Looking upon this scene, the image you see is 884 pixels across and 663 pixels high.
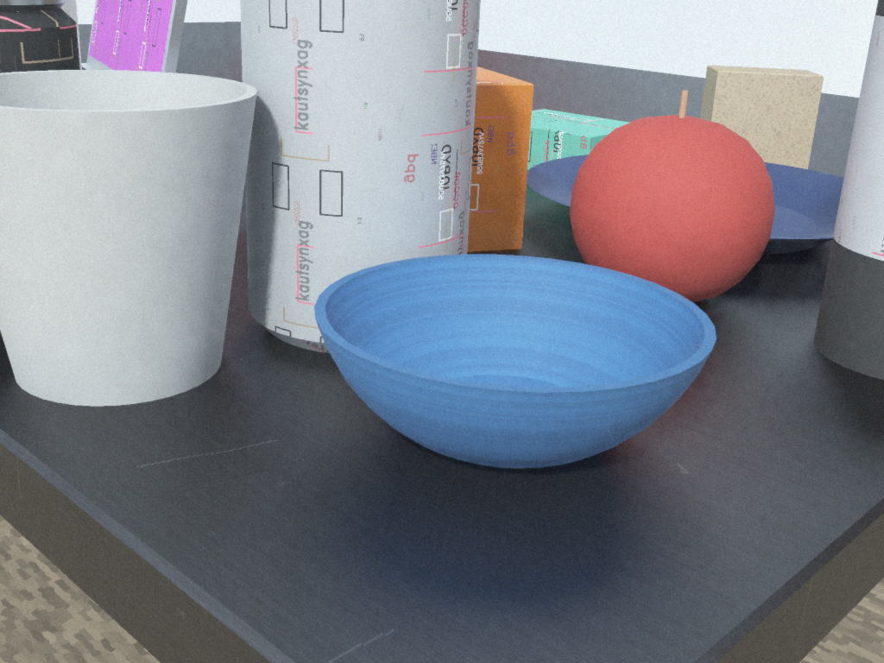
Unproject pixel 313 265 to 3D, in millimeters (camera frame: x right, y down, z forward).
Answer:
(-41, -21, 318)

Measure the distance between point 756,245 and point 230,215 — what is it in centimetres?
19.6

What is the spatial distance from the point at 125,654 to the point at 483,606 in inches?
44.45

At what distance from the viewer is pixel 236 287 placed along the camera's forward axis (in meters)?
0.395

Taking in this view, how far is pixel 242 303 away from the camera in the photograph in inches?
14.85

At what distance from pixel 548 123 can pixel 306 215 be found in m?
0.357

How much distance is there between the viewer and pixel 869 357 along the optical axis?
0.334 m

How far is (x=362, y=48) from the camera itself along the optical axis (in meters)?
0.293

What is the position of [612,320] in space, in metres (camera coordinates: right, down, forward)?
(0.053, -0.003, 0.309)

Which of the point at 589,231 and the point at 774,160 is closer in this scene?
the point at 589,231

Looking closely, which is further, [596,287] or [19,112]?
[596,287]

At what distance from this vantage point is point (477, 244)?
454 millimetres

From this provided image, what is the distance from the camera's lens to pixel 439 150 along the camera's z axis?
1.032ft

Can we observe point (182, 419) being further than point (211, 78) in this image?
No

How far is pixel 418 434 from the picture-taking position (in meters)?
0.248

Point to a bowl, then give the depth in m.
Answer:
[513, 345], 0.318 m

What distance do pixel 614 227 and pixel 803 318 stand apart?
8.8 centimetres

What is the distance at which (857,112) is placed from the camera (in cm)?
33.3
